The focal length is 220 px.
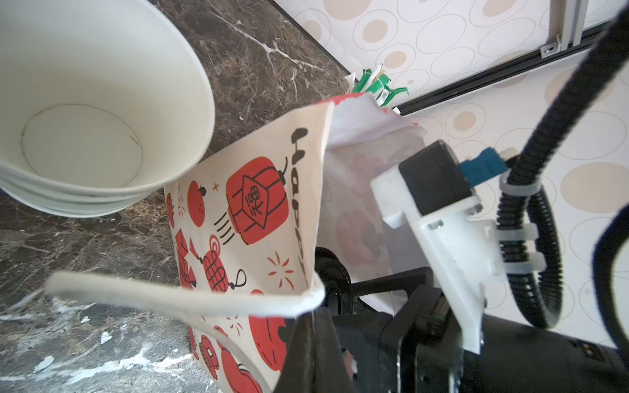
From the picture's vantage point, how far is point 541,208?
118mm

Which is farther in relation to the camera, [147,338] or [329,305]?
[147,338]

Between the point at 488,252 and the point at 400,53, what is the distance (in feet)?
2.061

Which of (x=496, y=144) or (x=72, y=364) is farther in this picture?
(x=496, y=144)

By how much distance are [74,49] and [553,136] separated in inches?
8.89

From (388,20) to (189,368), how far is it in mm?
700

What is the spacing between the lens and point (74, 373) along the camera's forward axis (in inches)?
7.99

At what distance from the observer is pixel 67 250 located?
0.679ft

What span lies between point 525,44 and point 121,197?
0.841m

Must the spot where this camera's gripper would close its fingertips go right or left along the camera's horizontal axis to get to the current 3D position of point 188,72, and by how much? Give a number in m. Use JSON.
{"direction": "left", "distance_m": 0.068}

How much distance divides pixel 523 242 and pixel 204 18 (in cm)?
43.6

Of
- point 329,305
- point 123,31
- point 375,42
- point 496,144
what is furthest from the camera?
point 496,144

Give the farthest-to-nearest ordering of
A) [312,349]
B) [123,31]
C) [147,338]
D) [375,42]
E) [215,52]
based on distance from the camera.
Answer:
[375,42] → [215,52] → [147,338] → [123,31] → [312,349]

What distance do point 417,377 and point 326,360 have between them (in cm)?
5.0

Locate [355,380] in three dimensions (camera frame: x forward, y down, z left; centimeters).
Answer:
(10.5, 8.2, -2.1)

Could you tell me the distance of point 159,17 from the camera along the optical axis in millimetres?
106

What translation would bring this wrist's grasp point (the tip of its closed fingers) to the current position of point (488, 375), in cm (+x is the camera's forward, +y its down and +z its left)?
(0.2, 2.4, -7.8)

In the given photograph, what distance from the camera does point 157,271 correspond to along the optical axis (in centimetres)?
25.5

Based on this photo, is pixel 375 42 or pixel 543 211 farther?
pixel 375 42

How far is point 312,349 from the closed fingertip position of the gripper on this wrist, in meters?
0.023

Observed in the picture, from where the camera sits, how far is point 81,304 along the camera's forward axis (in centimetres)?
21.0

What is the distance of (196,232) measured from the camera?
17.8 cm

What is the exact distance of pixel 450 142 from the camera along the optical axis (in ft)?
2.268

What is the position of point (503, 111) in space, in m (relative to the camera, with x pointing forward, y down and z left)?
(0.610, -0.220, -0.532)

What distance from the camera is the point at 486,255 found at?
11.3 centimetres

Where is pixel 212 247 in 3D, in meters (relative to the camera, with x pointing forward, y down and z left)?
(0.158, 0.034, 0.071)

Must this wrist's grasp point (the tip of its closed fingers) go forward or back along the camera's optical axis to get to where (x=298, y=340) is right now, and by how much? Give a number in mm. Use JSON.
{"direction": "back", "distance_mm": 21}
